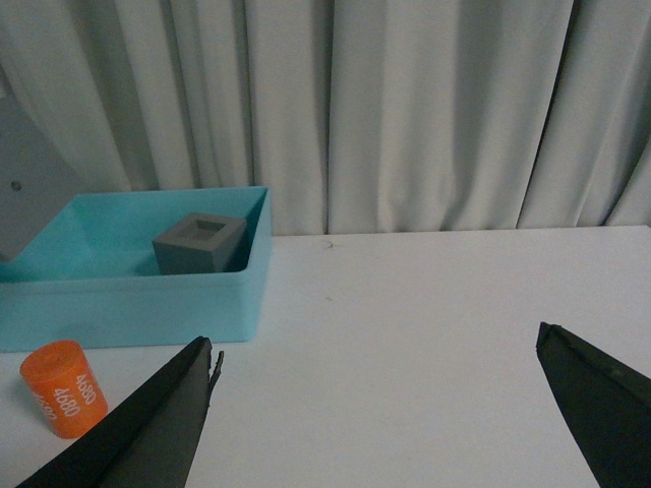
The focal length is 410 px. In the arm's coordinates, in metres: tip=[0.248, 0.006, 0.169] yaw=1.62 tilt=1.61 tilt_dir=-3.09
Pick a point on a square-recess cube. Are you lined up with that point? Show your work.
Square-recess cube: at (206, 243)
Where the gripper would land if lowered vertically: below the image
Error right in the image ≈ -0.162 m
Error up in the image ≈ 0.368 m
Image right, in the arm's axes = (cos(yaw), sin(yaw)) = (cos(1.62), sin(1.62)) = (-0.049, 0.999)
Image up, in the arm's axes = (-sin(yaw), cos(yaw)) = (-0.999, -0.049)
Move = error right × image right + error up × image up = -0.162 × (-0.049, 0.999) + 0.368 × (-0.999, -0.049) = (-0.360, -0.180) m
New position = tip + move = (0.248, 0.006) + (-0.360, -0.180) = (-0.112, -0.174) m
Length of the move = √((-0.360)² + (-0.180)²) = 0.402 m
Lined up (within 0.02 m)? 0.402 ≥ 0.02, so no
